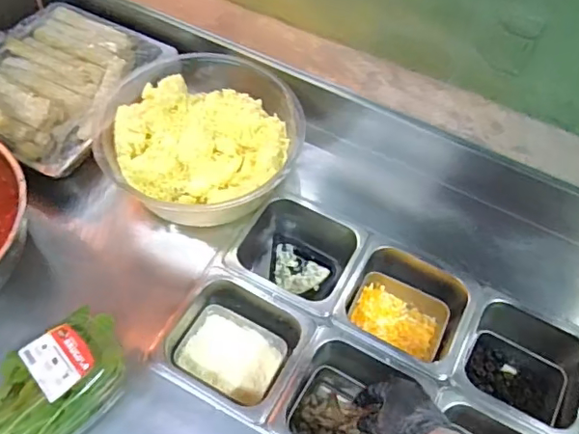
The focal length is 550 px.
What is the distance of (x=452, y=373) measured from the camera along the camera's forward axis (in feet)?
2.37

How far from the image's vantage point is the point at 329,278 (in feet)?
2.82

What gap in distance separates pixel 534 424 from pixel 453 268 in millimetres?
235

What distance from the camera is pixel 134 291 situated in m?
0.76

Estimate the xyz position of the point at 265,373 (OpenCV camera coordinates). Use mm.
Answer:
(-33, 217, 759)

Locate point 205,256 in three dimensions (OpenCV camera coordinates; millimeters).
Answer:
(-123, 57, 797)

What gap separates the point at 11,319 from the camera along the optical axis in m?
0.72

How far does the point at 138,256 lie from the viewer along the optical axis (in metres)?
0.79

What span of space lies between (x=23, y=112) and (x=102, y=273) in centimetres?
28.0

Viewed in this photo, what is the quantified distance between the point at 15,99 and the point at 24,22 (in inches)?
7.59

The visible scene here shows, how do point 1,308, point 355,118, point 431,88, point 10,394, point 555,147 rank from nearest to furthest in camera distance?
point 10,394 → point 1,308 → point 355,118 → point 555,147 → point 431,88

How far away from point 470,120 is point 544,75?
0.30m

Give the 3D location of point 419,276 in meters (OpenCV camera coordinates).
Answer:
(0.196, 0.090, 0.828)

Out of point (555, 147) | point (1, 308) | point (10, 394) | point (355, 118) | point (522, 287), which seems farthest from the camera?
point (555, 147)

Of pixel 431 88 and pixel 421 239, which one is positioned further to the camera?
pixel 431 88

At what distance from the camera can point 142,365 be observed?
27.29 inches

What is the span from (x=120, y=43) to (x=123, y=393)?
23.36 inches

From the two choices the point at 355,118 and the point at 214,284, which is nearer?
the point at 214,284

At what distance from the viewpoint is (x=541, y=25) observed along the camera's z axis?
1820mm

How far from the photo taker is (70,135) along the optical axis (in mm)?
883

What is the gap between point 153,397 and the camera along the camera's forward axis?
0.67 m

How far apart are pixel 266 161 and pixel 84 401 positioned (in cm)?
39.9
